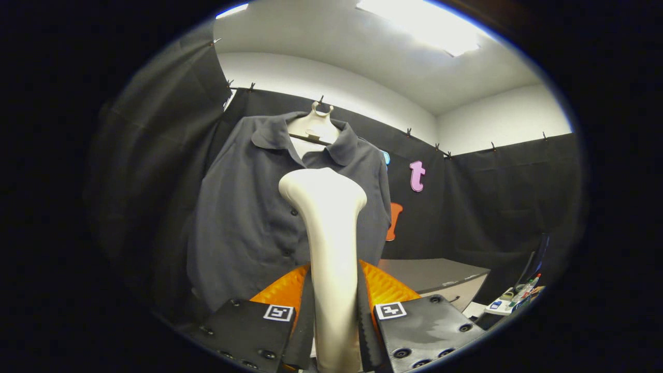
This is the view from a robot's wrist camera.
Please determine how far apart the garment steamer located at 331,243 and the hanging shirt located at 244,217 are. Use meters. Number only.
0.262
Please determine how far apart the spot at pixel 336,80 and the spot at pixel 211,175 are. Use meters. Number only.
2.538
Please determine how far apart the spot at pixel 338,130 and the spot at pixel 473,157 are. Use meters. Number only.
1.538
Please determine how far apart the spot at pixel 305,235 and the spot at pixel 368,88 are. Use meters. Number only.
2.720
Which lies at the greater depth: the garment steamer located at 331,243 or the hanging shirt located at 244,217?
hanging shirt
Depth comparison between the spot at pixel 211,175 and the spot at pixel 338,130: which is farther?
spot at pixel 338,130
